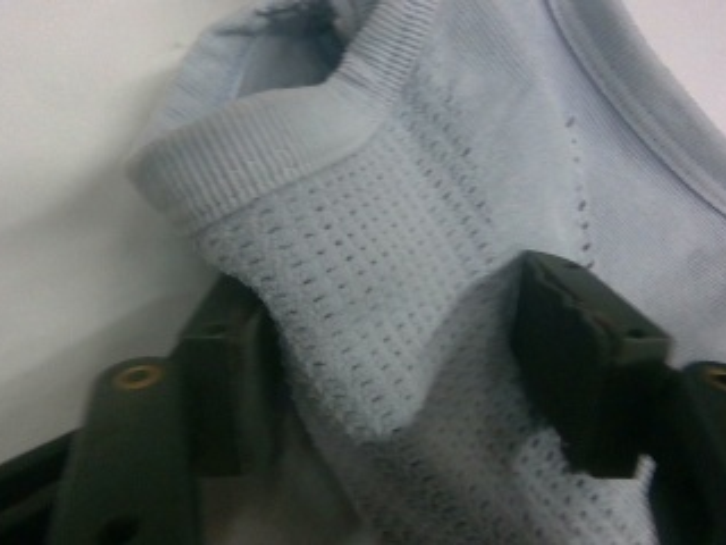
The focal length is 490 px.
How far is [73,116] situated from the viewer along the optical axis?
107 millimetres

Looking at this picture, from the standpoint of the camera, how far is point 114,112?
111mm

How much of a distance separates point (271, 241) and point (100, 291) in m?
0.040

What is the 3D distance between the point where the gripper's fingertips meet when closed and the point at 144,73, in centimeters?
8.2

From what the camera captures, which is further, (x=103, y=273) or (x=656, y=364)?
(x=103, y=273)

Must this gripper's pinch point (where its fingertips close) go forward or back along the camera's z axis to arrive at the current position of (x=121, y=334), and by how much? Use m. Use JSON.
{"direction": "back", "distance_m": 0.019}

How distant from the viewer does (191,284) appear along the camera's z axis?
0.103 meters

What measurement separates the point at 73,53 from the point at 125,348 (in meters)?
0.071

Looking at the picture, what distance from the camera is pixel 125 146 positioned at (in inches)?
4.28

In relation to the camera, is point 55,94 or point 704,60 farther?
point 704,60

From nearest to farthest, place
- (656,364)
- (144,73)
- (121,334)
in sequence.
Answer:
(656,364)
(121,334)
(144,73)

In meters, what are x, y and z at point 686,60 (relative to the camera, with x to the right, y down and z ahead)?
(0.146, -0.096, 0.222)

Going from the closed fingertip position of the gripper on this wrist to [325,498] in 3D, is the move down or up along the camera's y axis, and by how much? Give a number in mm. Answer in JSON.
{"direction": "down", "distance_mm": 34}

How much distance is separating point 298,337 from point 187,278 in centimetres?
3.5

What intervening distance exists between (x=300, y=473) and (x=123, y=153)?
0.078 meters

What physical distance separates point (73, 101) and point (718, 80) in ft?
0.858

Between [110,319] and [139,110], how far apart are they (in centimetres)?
4.9

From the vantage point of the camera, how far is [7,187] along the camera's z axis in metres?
0.096

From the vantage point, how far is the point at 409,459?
0.285ft

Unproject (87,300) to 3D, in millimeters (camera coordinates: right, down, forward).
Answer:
(-53, 5, 94)

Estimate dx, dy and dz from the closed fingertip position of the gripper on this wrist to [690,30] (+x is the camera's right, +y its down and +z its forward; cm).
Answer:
(14.8, -12.3, 12.1)

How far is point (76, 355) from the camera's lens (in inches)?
3.56

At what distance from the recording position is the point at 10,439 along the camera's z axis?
82mm

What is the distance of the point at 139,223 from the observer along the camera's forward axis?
0.104 m

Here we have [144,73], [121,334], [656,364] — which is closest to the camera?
[656,364]

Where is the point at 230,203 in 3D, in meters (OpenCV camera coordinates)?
(-0.022, -0.011, 0.080)

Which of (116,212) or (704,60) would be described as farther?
(704,60)
